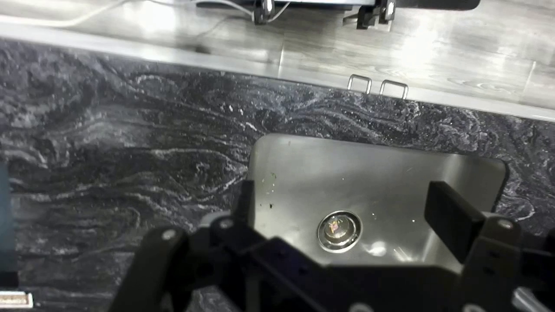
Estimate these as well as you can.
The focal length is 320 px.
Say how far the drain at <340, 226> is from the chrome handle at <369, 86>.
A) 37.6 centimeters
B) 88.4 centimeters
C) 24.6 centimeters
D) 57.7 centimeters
A) 37.6 centimeters
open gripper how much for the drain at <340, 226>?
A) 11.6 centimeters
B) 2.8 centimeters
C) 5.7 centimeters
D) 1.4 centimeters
A) 11.6 centimeters
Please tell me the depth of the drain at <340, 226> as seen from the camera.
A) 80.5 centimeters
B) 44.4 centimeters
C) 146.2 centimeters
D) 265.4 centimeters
A) 80.5 centimeters
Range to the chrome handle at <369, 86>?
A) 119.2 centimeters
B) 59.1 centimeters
B) 59.1 centimeters
